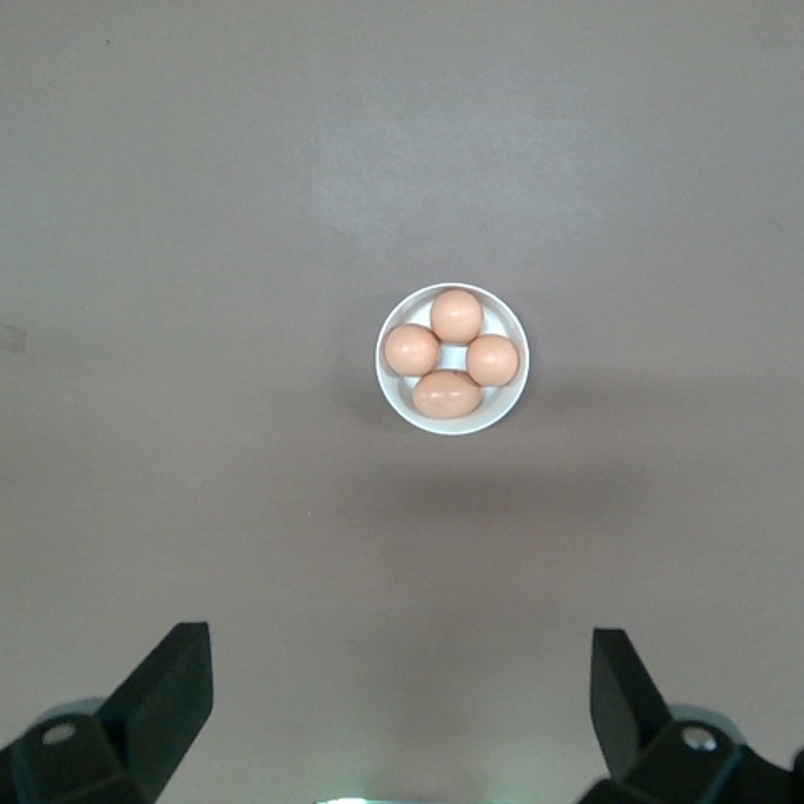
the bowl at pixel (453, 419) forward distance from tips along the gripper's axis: 14.2 inches
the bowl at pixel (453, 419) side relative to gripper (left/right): Right
